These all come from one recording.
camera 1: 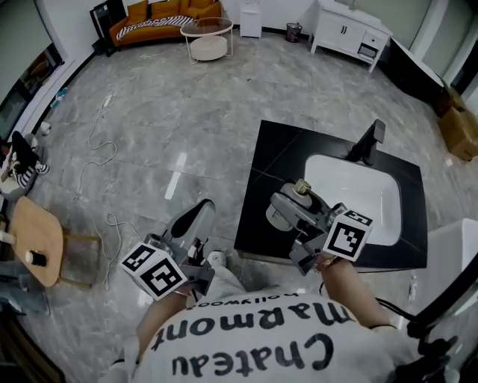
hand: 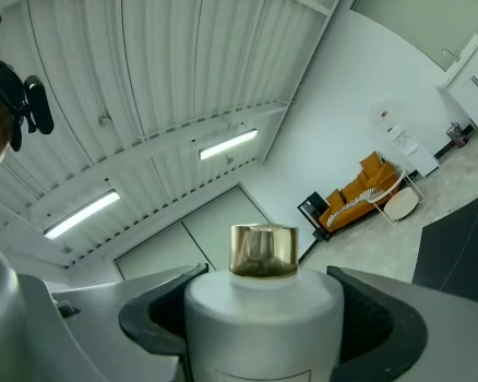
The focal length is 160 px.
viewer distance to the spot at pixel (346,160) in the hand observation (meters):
2.71
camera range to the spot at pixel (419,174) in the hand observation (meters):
1.62
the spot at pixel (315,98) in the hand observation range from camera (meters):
2.65
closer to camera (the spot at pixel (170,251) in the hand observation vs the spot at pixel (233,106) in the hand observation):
spot at pixel (233,106) in the hand observation
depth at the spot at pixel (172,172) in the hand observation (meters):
2.93
